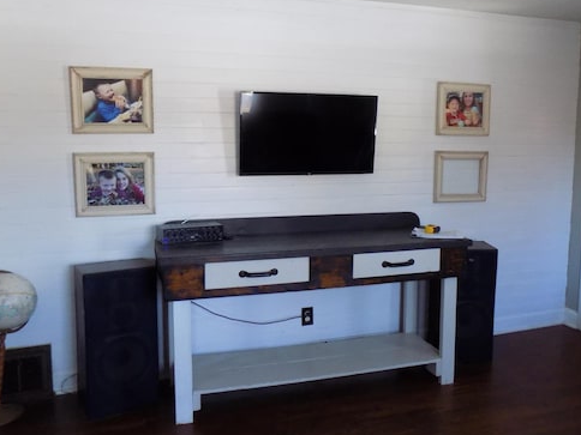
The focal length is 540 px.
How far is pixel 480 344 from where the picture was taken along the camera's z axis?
3501 mm

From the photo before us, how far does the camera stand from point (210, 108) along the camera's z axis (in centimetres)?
325

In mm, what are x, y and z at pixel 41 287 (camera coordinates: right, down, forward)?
(-1409, 391, 3144)

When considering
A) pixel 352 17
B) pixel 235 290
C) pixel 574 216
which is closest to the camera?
pixel 235 290

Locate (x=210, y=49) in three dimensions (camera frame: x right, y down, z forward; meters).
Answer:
(-0.48, -1.01, 3.20)

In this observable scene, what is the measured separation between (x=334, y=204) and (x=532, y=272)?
175 cm

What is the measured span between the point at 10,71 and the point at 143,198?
3.18ft

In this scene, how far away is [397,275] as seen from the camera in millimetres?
3084

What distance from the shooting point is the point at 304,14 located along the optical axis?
10.9ft

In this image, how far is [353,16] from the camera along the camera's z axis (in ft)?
11.2

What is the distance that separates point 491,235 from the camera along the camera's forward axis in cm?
394

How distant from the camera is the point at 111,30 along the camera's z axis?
304 cm

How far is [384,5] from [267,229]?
165cm

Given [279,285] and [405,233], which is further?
[405,233]

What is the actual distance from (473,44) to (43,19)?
2734 mm

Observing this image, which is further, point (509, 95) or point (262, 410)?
point (509, 95)

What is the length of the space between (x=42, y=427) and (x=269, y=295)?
1.42 meters

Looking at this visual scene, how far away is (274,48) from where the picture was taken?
10.8 feet

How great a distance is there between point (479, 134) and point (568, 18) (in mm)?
1105

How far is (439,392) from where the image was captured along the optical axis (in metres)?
3.18

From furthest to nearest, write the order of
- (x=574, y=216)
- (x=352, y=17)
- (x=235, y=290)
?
(x=574, y=216), (x=352, y=17), (x=235, y=290)

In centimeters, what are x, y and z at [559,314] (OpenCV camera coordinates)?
(214, 77, 421)

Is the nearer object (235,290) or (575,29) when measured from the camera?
(235,290)
